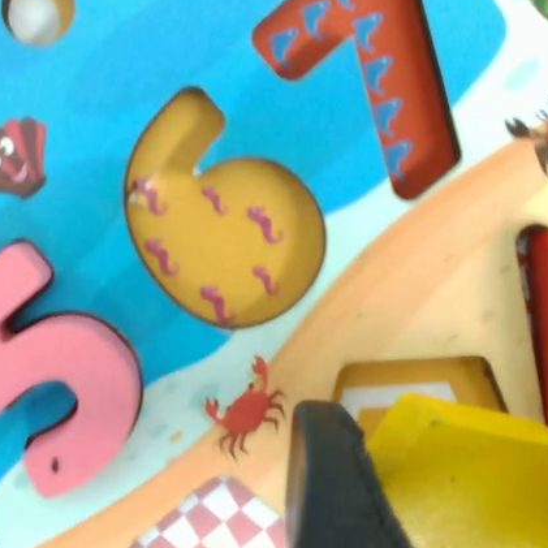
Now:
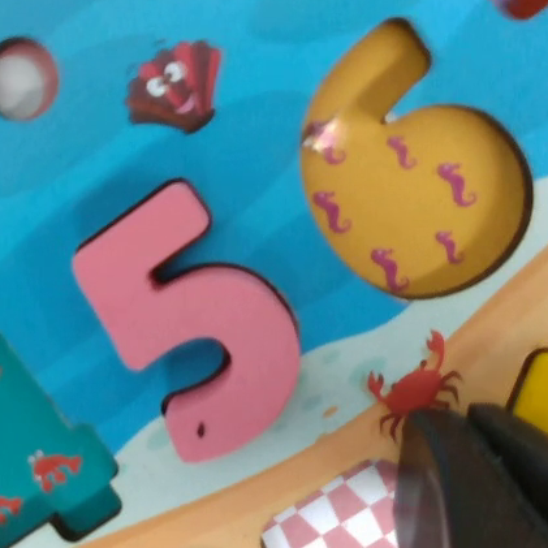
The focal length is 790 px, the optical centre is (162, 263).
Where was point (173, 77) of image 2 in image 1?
[7, 150]
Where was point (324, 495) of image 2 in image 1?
[183, 515]
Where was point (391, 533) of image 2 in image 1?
[247, 544]
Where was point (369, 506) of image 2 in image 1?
[223, 521]
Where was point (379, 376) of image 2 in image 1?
[214, 401]
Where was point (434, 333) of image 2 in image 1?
[257, 358]
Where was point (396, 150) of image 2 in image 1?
[210, 198]
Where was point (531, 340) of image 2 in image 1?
[341, 355]
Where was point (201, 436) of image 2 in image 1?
[55, 471]
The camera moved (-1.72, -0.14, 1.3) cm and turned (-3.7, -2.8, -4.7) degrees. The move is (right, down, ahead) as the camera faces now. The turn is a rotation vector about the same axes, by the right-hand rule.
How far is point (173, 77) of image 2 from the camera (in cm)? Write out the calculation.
Same point in image 1: (7, 150)
Lens distortion: small
With the camera's turn undone = (7, 150) rotated by (3.7, 2.8, 4.7) degrees = (57, 88)
Shift in x = 57 - 173 = -116 px
Pixels from centre = 57 - 162 = -105 px
Depth = (focal length * move right - pixels from centre * move ahead) / shift = (790 * (-1.72) - (-105) * 1.3) / (-116) = (-1358.8 - (-136.5)) / (-116) = -1222.3 / (-116) = 10.5 cm
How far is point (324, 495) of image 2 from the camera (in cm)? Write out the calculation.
Same point in image 1: (183, 515)
Lens distortion: small
With the camera's turn undone = (183, 515) rotated by (3.7, 2.8, 4.7) degrees = (203, 463)
Shift in x = 203 - 324 = -121 px
Pixels from centre = 203 - 162 = 41 px
Depth = (focal length * move right - pixels from centre * move ahead) / shift = (790 * (-1.72) - 41 * 1.3) / (-121) = (-1358.8 - 53.3) / (-121) = -1412.1 / (-121) = 11.7 cm
